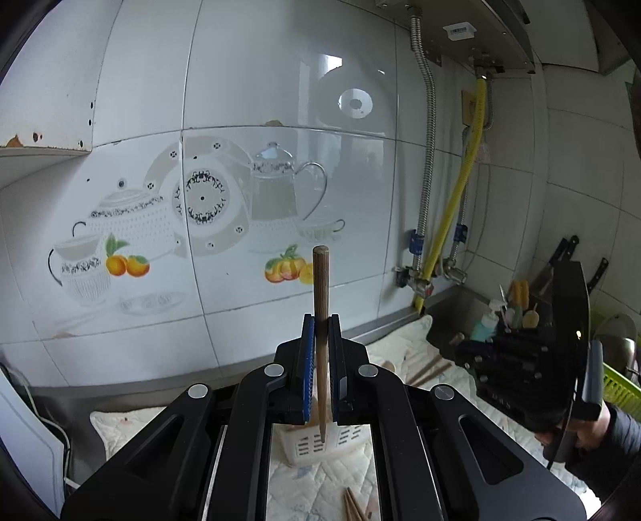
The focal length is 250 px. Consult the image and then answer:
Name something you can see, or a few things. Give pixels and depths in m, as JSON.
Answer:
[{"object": "white slotted utensil holder", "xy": [309, 445], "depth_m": 0.266}, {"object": "wooden chopstick", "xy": [321, 305], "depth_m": 0.113}]

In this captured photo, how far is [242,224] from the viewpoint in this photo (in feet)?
1.004

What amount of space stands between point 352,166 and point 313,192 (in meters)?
0.077

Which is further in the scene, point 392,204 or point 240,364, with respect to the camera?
point 392,204

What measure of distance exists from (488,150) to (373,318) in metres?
0.519

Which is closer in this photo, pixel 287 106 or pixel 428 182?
pixel 287 106

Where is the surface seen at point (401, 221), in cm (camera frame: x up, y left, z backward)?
(7.1, -14.7, -44.4)

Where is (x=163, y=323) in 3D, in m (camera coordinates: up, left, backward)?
(-0.092, 0.227, -0.291)

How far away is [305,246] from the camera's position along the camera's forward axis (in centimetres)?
36.4

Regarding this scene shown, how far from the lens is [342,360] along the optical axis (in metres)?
0.084

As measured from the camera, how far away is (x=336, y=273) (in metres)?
0.412

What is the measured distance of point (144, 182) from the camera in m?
0.225

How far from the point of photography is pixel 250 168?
0.939 feet

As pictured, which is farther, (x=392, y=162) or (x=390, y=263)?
(x=390, y=263)

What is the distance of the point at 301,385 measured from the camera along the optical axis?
74mm

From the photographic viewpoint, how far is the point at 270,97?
26.1cm

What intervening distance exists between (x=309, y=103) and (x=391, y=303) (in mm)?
418

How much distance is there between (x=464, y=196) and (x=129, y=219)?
1.946 ft
